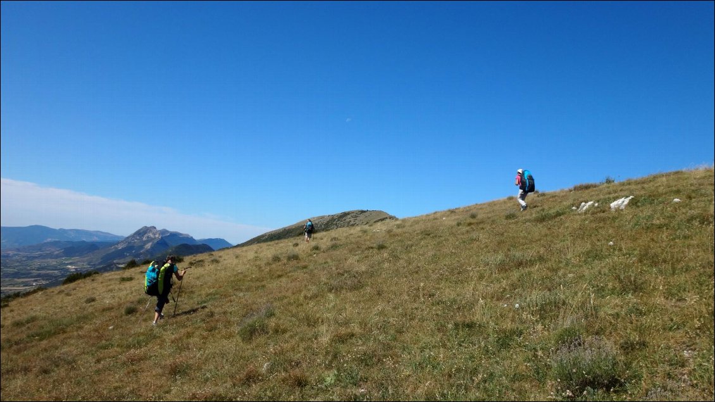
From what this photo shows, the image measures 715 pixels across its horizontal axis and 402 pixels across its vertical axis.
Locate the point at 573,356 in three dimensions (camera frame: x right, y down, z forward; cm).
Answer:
(302, 217, 468)

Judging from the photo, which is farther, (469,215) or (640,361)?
(469,215)

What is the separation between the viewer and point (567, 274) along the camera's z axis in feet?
26.3

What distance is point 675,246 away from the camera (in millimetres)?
7863

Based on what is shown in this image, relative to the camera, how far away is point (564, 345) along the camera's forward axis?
520 cm

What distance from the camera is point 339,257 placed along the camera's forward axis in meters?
18.0

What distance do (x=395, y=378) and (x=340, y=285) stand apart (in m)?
6.49

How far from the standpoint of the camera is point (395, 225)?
2698 centimetres

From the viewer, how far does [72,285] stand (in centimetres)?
2764

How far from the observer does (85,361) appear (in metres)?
9.29

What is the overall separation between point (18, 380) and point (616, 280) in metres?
14.5

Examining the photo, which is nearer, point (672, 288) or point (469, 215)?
point (672, 288)

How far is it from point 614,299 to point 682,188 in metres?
11.1

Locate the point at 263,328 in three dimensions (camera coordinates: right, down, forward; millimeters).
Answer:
(-2539, 3454, 9031)

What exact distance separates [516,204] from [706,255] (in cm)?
1611

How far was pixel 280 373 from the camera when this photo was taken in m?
6.35

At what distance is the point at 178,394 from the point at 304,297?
5.38 m

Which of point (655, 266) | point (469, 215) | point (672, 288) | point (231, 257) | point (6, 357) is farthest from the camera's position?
point (231, 257)

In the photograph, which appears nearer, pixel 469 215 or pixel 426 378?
pixel 426 378

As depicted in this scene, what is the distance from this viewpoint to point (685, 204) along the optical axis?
35.8ft

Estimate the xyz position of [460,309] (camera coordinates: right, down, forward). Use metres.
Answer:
(2.34, 2.46, 7.59)

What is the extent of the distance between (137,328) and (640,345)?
14.4 m

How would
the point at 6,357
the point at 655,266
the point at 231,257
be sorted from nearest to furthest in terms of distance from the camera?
the point at 655,266
the point at 6,357
the point at 231,257
